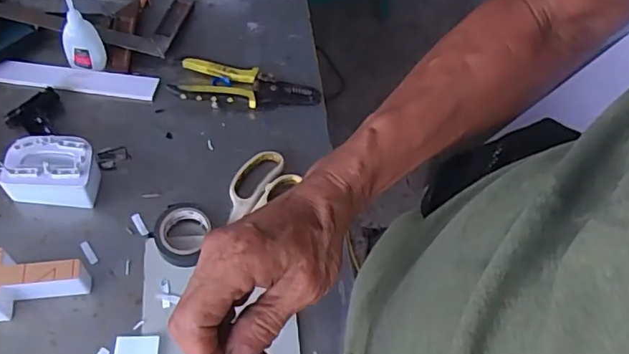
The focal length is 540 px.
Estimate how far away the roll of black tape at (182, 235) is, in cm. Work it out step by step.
Edge pixels: (182, 203), (182, 267)
Actual size across the line of sight ≈ 6.3 cm
Size in the image = 267 - 203 = 64 px
Distance = focal length * actual size / size in the image = 540 * 6.3 / 64 = 53.2 cm
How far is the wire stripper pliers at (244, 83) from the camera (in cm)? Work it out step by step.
Edge pixels: (170, 84), (313, 105)
Actual size across the line of sight ≈ 16.7 cm
Size in the image = sqrt((313 - 170)^2 + (105 - 84)^2) = 145 px
Distance = focal length * actual size / size in the image = 540 * 16.7 / 145 = 62.2 cm
